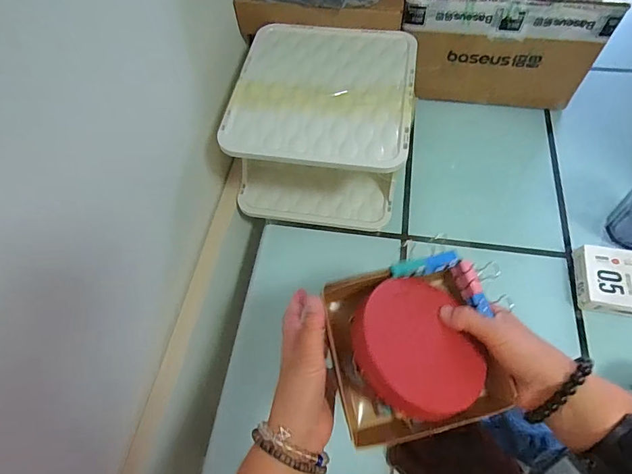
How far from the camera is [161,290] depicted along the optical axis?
1.725 feet

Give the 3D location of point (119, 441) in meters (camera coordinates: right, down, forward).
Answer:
(-0.224, 0.234, 0.467)

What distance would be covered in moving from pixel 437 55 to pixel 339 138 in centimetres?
28.0

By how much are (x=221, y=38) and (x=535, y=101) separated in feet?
1.74

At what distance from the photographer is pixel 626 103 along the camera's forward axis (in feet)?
2.40

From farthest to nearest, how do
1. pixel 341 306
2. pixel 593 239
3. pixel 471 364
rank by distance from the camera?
pixel 593 239 > pixel 341 306 > pixel 471 364

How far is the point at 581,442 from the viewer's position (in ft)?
0.99

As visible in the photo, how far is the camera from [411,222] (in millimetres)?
622

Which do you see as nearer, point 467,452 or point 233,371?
point 467,452

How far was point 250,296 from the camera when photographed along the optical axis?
0.57 metres

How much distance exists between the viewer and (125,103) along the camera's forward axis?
0.46 meters

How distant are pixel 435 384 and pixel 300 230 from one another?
1.150 ft

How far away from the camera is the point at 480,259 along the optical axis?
0.61m

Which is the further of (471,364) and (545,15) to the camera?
(545,15)

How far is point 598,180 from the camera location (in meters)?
0.65

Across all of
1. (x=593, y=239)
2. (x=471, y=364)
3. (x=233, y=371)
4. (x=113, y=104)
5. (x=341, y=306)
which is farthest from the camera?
(x=593, y=239)

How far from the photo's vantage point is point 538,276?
57.9 cm

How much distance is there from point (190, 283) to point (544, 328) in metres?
0.49

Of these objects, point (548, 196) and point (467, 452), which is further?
point (548, 196)

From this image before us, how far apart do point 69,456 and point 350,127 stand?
1.530 ft

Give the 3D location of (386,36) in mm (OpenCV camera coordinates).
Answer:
(104, -297, 604)

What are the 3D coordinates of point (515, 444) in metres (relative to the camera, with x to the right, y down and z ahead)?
(0.217, 0.225, 0.444)
